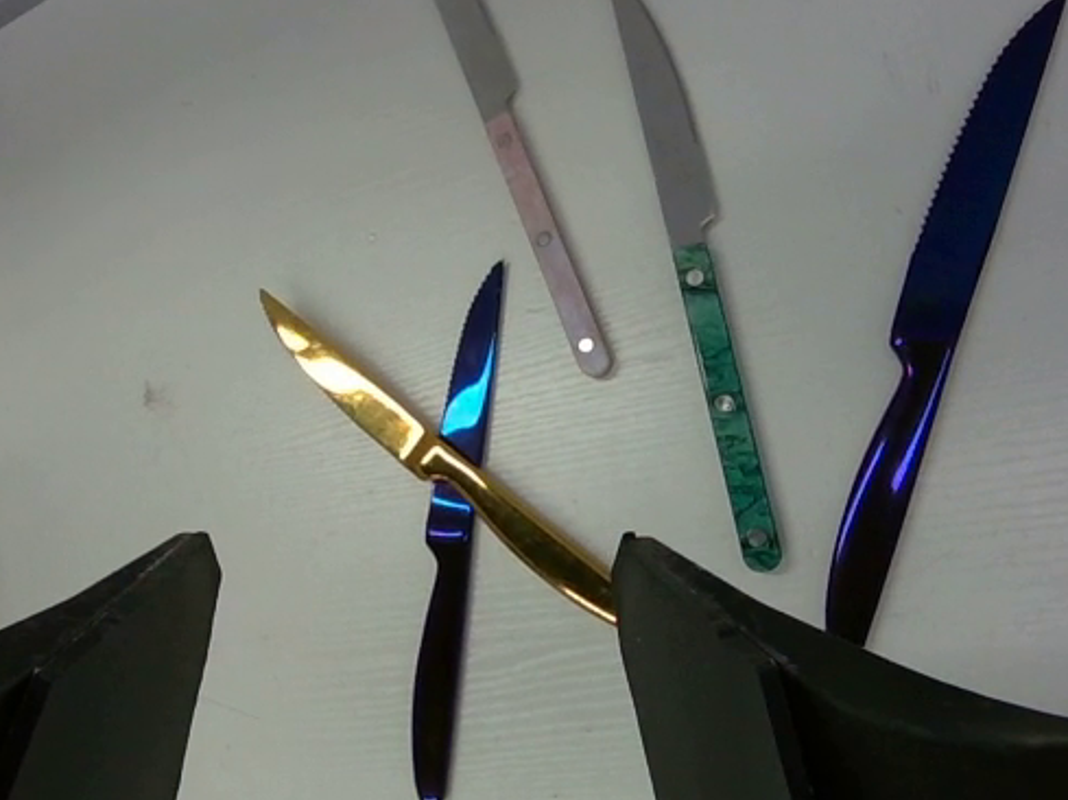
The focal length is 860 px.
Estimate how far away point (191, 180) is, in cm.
43.1
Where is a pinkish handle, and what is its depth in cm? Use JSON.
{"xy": [551, 250], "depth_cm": 32.8}
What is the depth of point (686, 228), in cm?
30.7
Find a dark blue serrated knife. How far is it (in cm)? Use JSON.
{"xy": [957, 230], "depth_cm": 26.7}
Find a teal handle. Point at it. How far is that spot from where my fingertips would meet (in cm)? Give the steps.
Where the fingertips would meet: pixel (409, 554), depth ≈ 14.9 cm
Teal handle: pixel (758, 540), depth ≈ 28.2 cm
Ahead = object depth − fingertip depth = 28.2 − 14.9 = 13.3 cm
Right of the fingertips ≈ 11.5 cm
Down from the fingertips ≈ 1.4 cm
Straight-line distance = √(ahead² + right² + down²) = √(13.3² + 11.5² + 1.4²) = 17.6 cm
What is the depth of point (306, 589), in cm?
37.3
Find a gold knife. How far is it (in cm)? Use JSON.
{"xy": [381, 416], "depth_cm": 35.6}
